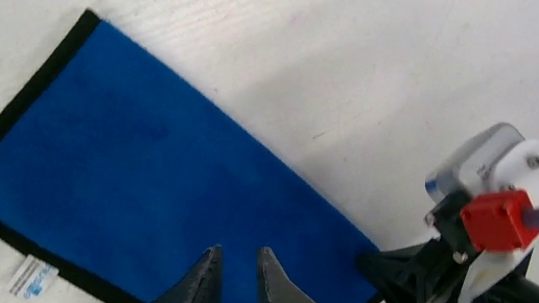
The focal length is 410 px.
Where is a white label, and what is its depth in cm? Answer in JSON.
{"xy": [33, 277], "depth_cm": 25.7}
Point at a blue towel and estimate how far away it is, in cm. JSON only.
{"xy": [111, 170], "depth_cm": 25.7}
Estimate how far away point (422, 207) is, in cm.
34.3
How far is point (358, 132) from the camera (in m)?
0.309
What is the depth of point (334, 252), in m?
0.318
